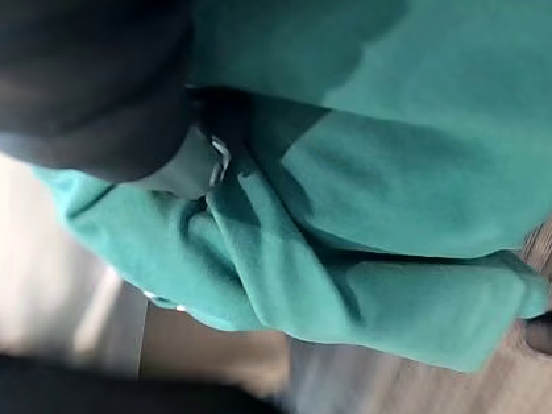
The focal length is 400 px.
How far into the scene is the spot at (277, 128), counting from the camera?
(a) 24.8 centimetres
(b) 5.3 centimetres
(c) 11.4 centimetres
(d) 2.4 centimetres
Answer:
(c)
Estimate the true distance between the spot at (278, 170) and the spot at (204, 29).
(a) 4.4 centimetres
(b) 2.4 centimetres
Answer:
(a)
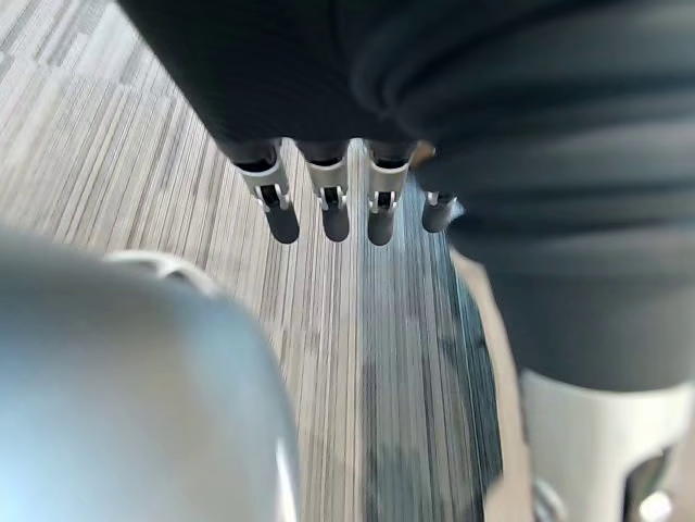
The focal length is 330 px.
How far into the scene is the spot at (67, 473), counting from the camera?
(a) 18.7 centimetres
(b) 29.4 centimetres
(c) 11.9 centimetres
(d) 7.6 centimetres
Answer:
(c)
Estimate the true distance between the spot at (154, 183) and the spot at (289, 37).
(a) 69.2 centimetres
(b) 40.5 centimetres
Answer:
(a)
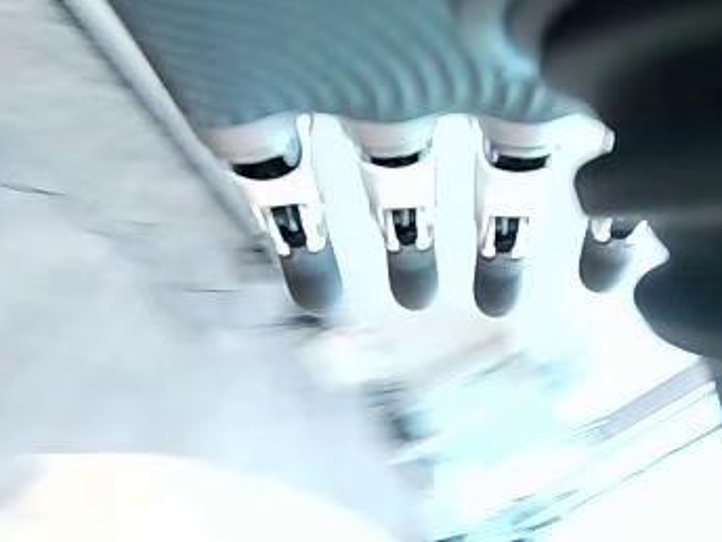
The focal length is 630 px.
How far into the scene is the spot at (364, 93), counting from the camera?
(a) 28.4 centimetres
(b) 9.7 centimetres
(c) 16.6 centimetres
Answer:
(b)
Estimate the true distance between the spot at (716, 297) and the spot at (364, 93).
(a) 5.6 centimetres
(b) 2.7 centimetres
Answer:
(a)
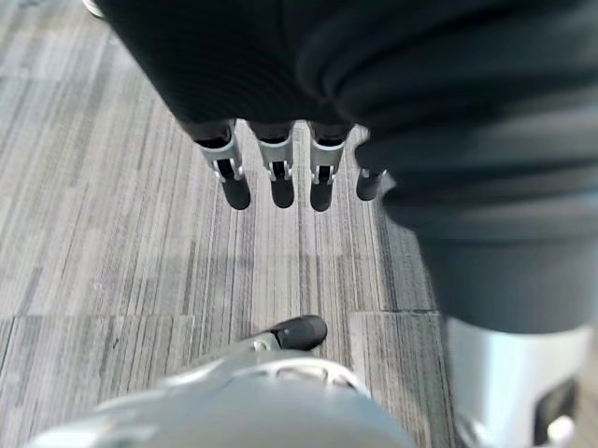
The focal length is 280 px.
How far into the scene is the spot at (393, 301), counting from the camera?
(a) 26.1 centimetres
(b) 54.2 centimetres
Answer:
(b)
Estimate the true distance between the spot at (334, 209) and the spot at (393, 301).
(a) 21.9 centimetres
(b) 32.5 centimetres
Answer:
(a)
